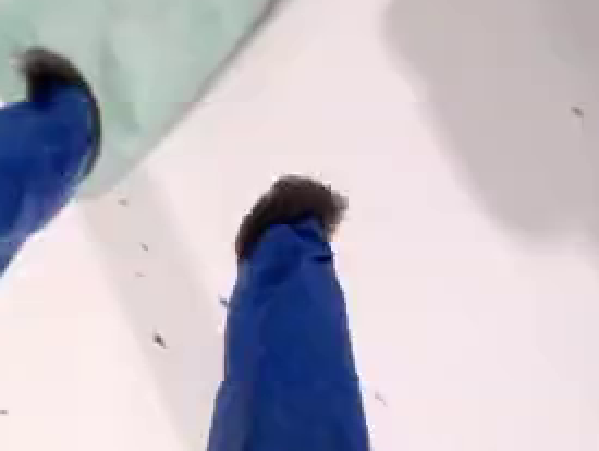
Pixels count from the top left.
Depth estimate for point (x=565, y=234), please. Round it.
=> around 24cm
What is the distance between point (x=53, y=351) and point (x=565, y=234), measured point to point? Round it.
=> around 20cm
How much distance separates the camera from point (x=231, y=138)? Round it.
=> around 30cm
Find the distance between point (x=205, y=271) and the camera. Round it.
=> around 32cm
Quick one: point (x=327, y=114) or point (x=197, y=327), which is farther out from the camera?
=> point (x=197, y=327)
